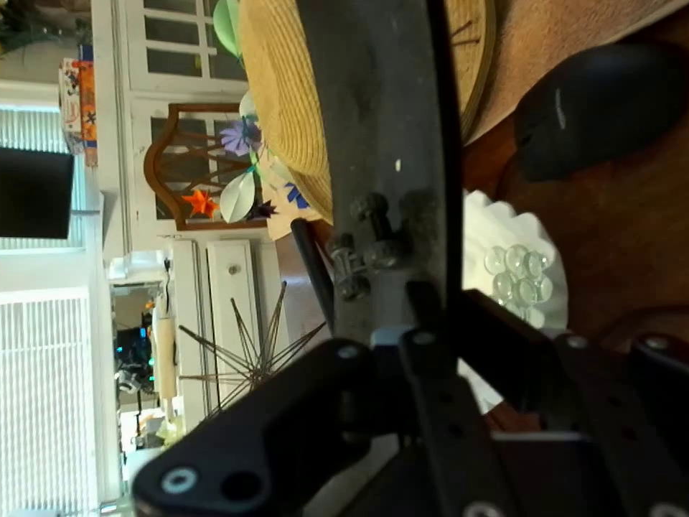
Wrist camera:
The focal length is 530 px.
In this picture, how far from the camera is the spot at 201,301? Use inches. In this image, the depth of the spot at 201,301 is roughly 73.0 in.
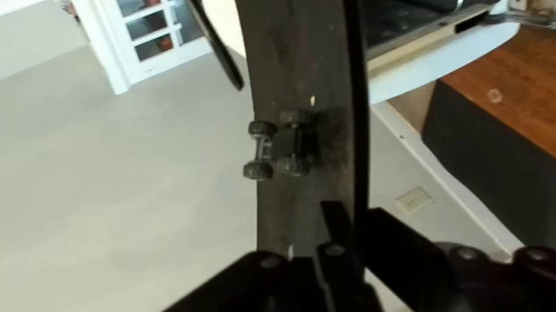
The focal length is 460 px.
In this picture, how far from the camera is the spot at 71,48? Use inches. In this image, the depth of the spot at 71,48 is roughly 95.2 in.
